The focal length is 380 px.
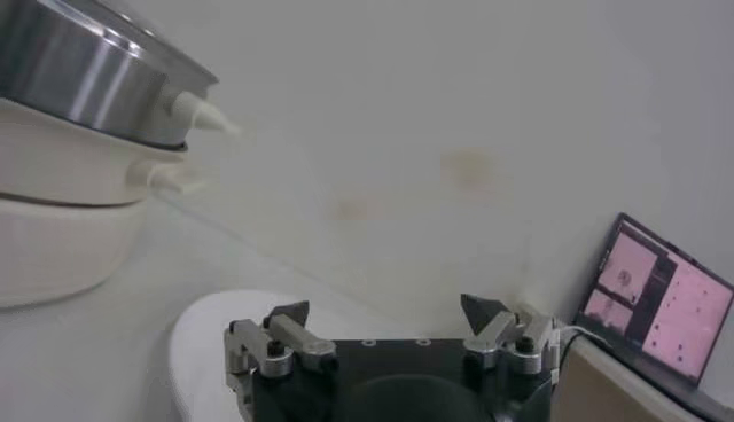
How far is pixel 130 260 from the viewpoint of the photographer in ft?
1.365

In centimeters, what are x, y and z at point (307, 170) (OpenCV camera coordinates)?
(-11.1, -8.5, 67.6)

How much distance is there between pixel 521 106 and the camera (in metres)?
0.723

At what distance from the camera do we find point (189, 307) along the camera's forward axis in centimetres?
34.9

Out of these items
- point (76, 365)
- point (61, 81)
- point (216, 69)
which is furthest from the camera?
point (216, 69)

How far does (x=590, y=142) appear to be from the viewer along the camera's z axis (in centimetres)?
76.1

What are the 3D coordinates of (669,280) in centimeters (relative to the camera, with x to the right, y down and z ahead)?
(66.2, 13.8, 82.7)

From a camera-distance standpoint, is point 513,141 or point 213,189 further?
point 513,141

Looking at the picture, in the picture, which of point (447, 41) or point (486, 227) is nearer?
point (447, 41)

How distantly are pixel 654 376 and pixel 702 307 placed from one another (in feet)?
1.199

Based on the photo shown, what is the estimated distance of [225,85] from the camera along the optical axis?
2.109ft

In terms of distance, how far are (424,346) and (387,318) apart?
0.568 metres

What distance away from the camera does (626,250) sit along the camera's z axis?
2.627 feet

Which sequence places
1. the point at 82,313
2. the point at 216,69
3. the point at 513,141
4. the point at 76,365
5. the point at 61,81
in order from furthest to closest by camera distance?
1. the point at 513,141
2. the point at 216,69
3. the point at 82,313
4. the point at 76,365
5. the point at 61,81

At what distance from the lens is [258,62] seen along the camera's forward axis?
25.46 inches

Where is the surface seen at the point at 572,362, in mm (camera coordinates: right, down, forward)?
(321, 229, 592)

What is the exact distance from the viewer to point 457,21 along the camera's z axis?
0.678m

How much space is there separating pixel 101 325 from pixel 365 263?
0.464 metres

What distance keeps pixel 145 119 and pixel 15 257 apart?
0.407ft

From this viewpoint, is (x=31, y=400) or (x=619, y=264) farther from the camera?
(x=619, y=264)

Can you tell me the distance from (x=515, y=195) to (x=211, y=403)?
0.652m

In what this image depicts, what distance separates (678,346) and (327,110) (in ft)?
2.970

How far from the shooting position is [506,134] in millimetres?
727
